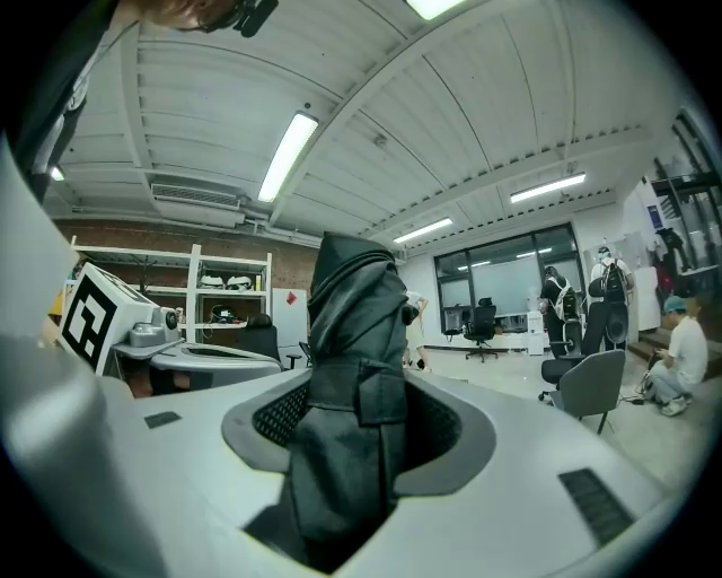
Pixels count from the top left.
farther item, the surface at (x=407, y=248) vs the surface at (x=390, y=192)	the surface at (x=407, y=248)
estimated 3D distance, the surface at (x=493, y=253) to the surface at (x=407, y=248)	2.34 meters
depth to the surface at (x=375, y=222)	3.36 meters
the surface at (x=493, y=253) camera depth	3.42 meters
